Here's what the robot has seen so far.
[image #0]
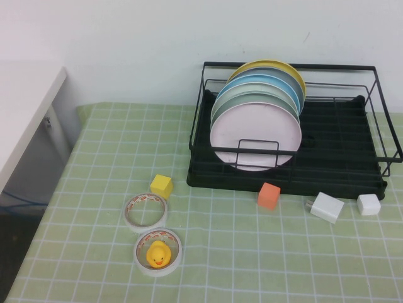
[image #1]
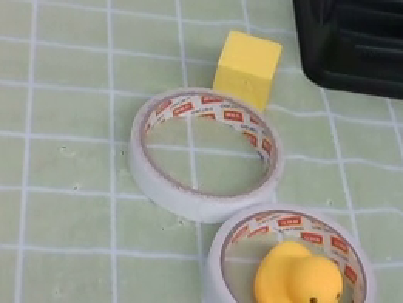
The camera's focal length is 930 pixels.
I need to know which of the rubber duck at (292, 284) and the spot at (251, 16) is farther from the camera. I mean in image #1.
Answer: The spot at (251, 16).
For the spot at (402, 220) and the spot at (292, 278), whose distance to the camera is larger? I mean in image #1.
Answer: The spot at (402, 220).
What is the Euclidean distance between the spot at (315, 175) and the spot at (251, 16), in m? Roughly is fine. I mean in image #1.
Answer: About 0.15 m.
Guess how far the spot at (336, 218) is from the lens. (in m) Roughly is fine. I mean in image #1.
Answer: About 0.55 m.
